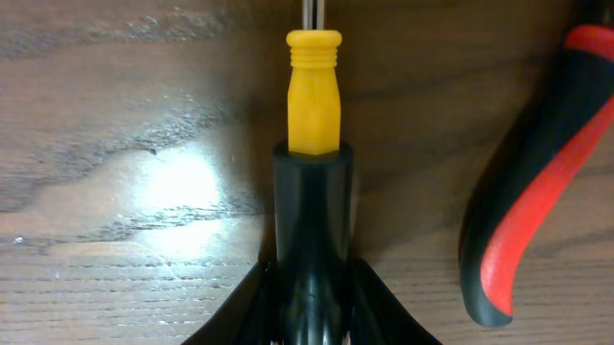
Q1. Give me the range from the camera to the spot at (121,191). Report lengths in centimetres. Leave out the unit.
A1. 8.3

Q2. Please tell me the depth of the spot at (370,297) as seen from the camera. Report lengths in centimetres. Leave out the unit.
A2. 6.9

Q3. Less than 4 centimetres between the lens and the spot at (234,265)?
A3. no

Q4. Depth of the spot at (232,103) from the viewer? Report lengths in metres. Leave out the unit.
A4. 0.073

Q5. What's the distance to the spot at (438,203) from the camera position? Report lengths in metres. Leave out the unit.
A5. 0.086

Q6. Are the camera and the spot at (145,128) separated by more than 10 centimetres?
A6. no

